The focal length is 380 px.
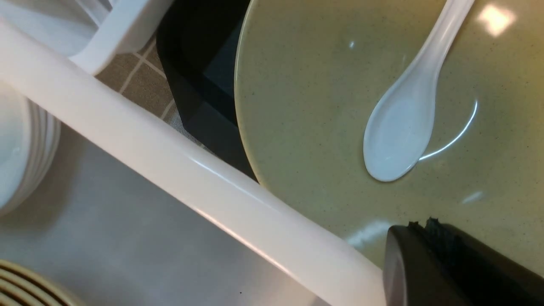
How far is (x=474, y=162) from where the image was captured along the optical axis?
25.7 cm

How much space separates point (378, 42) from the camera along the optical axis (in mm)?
258

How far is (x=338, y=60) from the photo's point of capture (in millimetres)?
254

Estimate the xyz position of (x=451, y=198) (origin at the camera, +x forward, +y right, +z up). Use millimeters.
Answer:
(257, 119, -27)

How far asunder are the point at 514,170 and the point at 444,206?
0.05 m

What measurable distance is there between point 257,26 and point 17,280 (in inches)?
9.37

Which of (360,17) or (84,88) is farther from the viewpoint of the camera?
(360,17)

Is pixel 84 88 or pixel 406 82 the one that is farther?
pixel 406 82

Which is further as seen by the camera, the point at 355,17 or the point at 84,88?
the point at 355,17

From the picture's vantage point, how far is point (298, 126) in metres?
0.24

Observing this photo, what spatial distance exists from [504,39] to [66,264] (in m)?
0.36

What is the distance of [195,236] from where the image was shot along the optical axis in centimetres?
30.0

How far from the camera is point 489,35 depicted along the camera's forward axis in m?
0.25

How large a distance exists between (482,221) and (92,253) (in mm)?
290

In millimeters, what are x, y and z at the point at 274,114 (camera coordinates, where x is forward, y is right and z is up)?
(230, 0, 26)

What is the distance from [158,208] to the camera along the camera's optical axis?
304 millimetres

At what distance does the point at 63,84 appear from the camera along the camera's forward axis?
142 millimetres

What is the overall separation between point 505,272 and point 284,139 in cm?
15.6

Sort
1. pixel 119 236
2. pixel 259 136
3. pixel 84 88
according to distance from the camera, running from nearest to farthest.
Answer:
pixel 84 88 → pixel 259 136 → pixel 119 236

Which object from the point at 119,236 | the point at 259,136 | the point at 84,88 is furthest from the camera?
the point at 119,236

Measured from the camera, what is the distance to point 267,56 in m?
0.22

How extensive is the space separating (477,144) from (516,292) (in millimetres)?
195

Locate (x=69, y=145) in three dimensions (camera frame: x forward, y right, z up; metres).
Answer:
(0.312, -0.165, 0.010)
